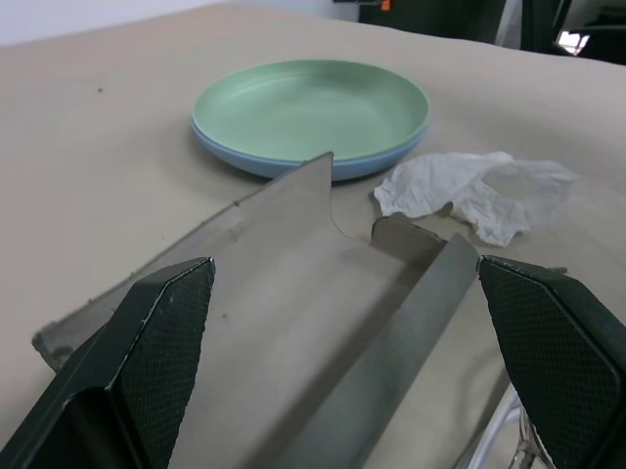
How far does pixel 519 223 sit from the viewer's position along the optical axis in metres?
0.237

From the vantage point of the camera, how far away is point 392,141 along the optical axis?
303 millimetres

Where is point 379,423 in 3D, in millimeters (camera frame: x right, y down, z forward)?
(21, 59, 120)

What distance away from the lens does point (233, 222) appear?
0.166m

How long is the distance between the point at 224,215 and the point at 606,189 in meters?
0.272

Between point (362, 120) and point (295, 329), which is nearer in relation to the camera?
point (295, 329)

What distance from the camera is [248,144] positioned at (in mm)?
302

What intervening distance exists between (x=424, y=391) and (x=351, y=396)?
0.050 metres

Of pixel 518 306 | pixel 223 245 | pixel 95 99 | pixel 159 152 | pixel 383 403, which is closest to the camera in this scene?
pixel 518 306

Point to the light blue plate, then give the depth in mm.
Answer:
(256,162), 254 mm

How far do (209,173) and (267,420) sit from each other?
0.189 metres

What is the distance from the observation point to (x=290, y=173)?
18.4cm

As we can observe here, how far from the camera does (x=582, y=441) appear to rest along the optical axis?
0.063 m

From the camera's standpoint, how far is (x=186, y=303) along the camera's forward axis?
82 millimetres

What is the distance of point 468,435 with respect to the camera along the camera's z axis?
141 millimetres

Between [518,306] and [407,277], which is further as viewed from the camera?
[407,277]

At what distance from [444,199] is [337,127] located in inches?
4.88

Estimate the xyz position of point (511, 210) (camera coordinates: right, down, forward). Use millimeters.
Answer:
(124, -16, 240)
